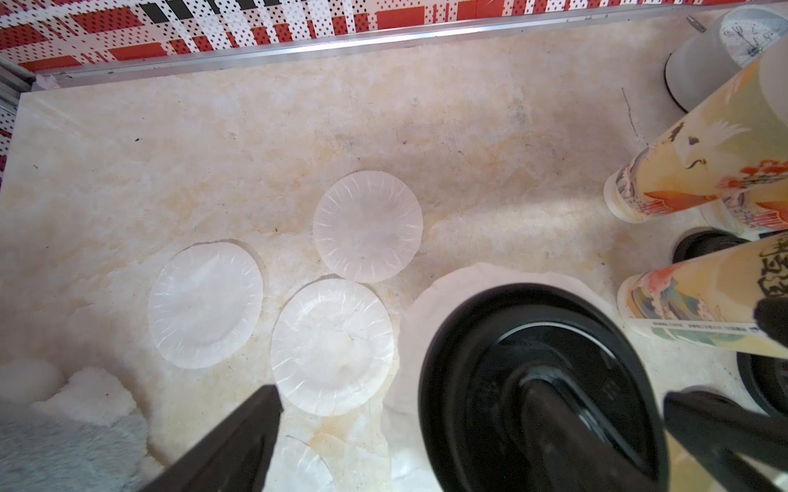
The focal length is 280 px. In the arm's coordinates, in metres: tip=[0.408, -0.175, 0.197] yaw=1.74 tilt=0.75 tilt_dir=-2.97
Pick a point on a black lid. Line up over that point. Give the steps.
Black lid: at (476, 377)
Spot straight below the gripper: (398, 392)
Offset right in the picture ≈ 0.027 m
Offset up in the picture ≈ 0.006 m
Picture right, in the arm's axes = (cos(yaw), sin(yaw)) = (cos(1.74), sin(1.74)) = (-0.168, 0.986)
Picture up, in the arm's axes = (-sin(yaw), cos(yaw)) = (-0.986, -0.168)
Move = offset right × picture right + offset up × picture up = 0.027 × (-0.168, 0.986) + 0.006 × (-0.986, -0.168) = (-0.010, 0.026) m
Target = tip + move = (0.408, -0.175) + (-0.010, 0.026) = (0.398, -0.149) m
Distance to move = √((-0.010)² + 0.026²) = 0.028 m
Lined up already (within 0.02 m)? 0.028 ≥ 0.02, so no
